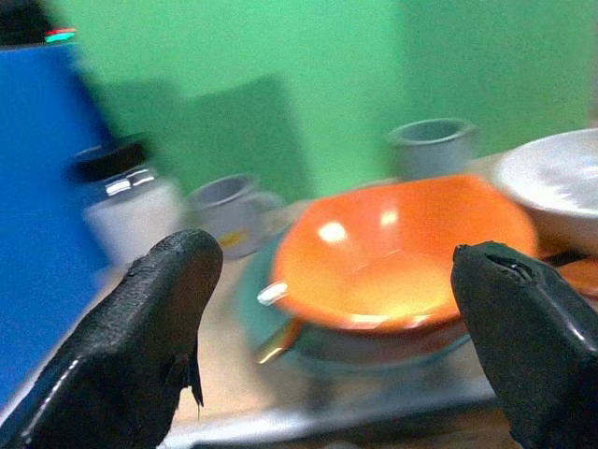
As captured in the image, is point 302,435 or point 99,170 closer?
point 302,435

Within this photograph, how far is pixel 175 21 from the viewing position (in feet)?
1.473

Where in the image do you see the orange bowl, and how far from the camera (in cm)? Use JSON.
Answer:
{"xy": [402, 249], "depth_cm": 36.4}

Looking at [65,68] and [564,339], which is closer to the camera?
[564,339]

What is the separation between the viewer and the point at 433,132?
18.61 inches

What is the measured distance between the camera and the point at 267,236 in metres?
0.463

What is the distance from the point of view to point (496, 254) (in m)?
0.084

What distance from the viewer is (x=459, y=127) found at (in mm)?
445

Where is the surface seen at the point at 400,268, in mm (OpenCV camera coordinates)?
(92, 39, 352)

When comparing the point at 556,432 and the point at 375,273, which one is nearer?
the point at 556,432

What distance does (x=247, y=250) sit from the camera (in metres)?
0.454

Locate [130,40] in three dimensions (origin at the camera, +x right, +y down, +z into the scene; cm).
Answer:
(-20.6, -22.4, 45.7)

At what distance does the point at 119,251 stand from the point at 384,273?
1.074ft

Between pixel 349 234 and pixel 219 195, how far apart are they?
19.4 centimetres

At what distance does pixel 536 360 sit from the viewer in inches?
2.70

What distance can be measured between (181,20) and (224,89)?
0.090m

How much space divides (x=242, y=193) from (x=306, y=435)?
0.257 m

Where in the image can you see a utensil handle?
(271, 296)

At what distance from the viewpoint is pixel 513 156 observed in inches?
15.02
